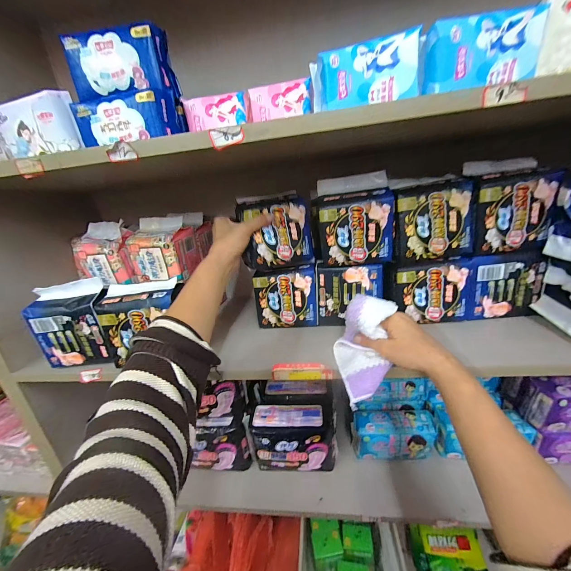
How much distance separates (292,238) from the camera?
43.2 cm

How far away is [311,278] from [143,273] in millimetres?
313

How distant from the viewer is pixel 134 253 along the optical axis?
0.461 metres

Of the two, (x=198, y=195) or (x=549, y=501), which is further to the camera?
(x=198, y=195)

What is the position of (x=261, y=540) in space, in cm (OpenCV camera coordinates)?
(-5.4, 58.0, 58.0)

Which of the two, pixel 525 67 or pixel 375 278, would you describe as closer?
pixel 525 67

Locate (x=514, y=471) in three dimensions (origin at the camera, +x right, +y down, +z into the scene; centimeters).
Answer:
(20.8, 17.0, 23.3)

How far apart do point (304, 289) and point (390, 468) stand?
0.424 metres

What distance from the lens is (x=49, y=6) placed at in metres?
0.466

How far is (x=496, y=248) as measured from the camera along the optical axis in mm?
399

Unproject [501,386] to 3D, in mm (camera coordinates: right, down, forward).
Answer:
(480, 225, 567)

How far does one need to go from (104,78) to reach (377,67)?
0.376 metres

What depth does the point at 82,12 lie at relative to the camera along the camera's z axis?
1.654 ft

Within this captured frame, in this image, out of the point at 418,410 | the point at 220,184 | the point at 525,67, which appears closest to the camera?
the point at 525,67

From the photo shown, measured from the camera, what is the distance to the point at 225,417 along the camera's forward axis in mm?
534

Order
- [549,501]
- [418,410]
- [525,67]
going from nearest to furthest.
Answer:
[549,501], [525,67], [418,410]

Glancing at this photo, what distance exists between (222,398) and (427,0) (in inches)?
46.83

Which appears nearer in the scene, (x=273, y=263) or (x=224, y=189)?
(x=273, y=263)

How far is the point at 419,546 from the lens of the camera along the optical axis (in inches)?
24.37

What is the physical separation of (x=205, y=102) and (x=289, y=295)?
1.094 feet

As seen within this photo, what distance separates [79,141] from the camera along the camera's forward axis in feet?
1.269

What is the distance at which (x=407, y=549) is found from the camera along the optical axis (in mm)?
636

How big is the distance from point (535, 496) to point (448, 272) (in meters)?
0.283
